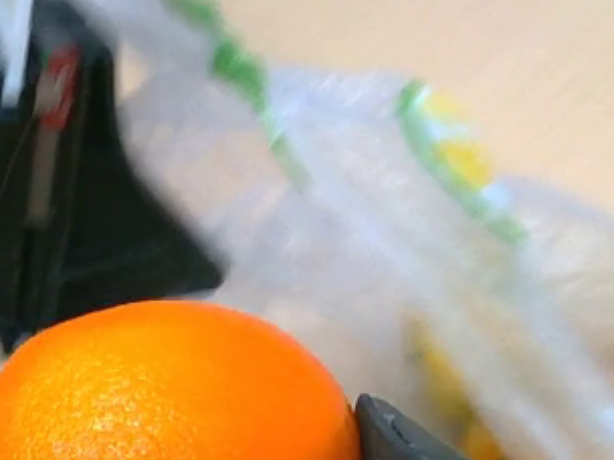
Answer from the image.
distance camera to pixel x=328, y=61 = 21.5 inches.
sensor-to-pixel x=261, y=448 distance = 4.4 inches.
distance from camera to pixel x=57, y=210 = 8.8 inches.
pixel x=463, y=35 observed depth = 20.8 inches.
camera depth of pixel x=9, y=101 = 7.7 inches.
